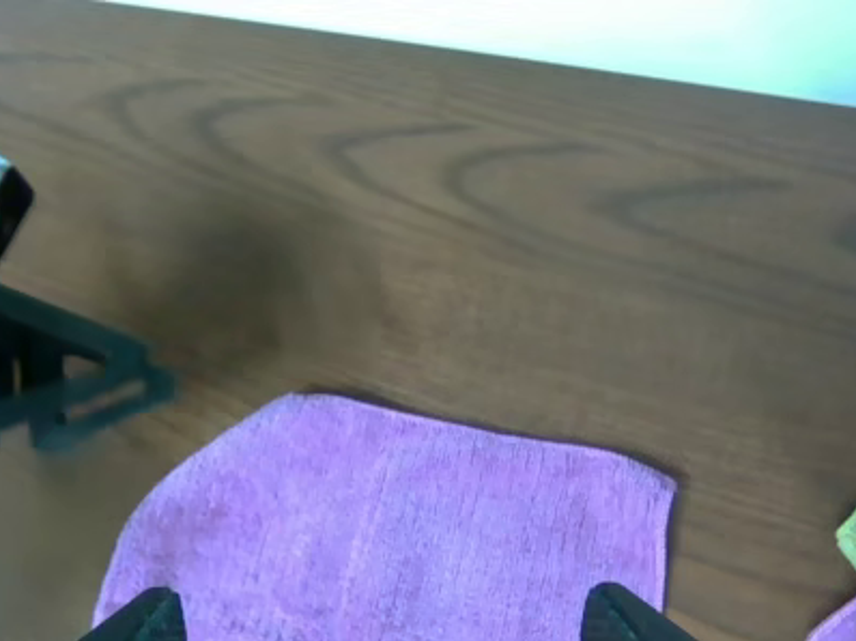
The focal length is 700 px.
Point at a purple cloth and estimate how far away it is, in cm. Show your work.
Location: (383, 545)
Opposite edges: (104, 585), (663, 585)
Size in pixels = 663 - 104 = 559 px
Physical size ≈ 31.2 cm
Depth = focal length × physical size / size in pixels = 700 × 31.2 / 559 = 39.1 cm
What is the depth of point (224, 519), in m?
0.411
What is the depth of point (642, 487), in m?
0.373
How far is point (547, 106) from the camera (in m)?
0.478
